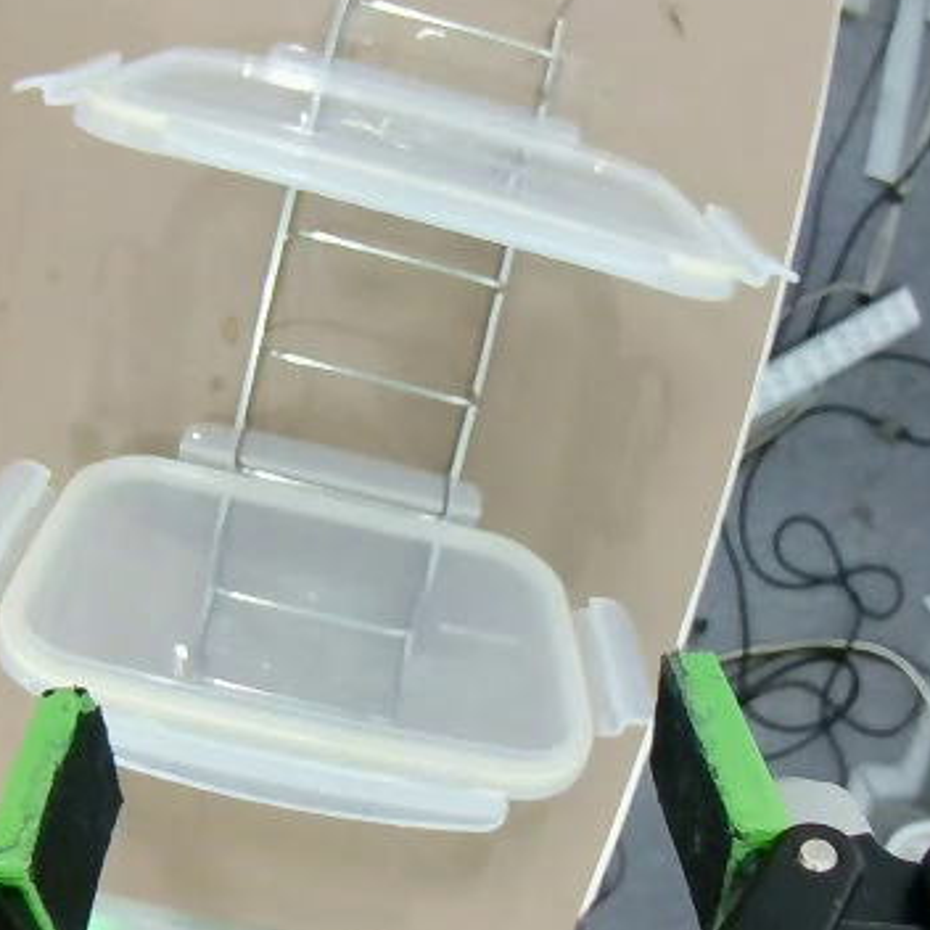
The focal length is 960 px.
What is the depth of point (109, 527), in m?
0.32
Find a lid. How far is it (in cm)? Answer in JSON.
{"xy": [241, 611], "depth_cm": 30.2}
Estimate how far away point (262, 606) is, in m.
0.31
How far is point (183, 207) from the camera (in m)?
0.37
